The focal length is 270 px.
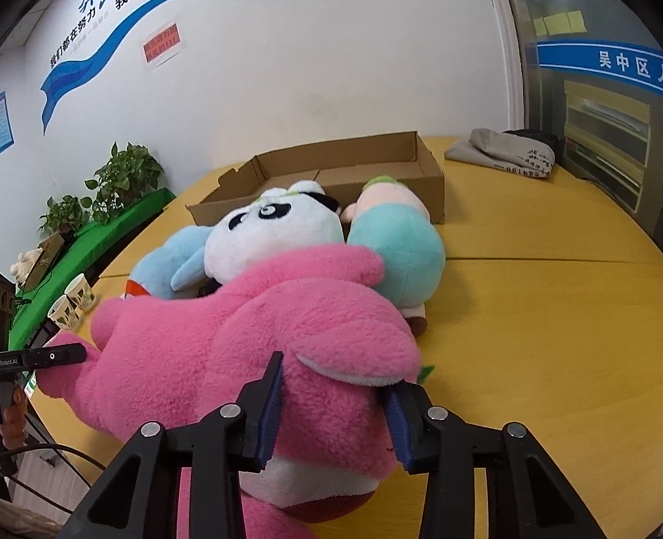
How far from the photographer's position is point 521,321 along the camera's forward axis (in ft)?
0.801

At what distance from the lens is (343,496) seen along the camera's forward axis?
9.8 cm

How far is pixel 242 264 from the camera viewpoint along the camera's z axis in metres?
0.253

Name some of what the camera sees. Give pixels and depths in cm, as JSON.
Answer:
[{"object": "light blue plush", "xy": [166, 270], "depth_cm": 31.0}, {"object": "panda plush", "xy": [272, 230], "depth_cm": 25.7}, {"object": "big pink plush toy", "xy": [246, 337], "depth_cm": 12.9}, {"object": "yellow table", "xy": [557, 328], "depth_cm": 22.2}, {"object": "open shallow cardboard box", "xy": [335, 168], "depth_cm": 70.2}, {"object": "teal-and-peach plush", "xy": [397, 244], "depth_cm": 23.5}]

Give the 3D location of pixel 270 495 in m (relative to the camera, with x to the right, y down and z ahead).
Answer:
(-0.030, 0.108, 0.096)

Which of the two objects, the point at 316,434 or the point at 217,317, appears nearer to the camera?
the point at 316,434

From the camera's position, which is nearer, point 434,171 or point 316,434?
point 316,434

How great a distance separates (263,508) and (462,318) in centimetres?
25.6

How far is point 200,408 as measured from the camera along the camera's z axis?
4.76 inches

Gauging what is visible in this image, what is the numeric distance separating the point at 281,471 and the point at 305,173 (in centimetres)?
70.4

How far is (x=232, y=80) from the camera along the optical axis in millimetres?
883

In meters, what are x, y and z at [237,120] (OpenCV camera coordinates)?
(-0.400, -0.647, 1.002)

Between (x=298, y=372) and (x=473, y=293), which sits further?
(x=473, y=293)

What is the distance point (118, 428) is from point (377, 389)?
7.62 inches

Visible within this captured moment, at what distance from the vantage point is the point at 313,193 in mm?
357

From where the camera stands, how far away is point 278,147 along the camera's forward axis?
1061 mm

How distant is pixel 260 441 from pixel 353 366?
4.3 centimetres

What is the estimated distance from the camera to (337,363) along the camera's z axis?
9.7 centimetres
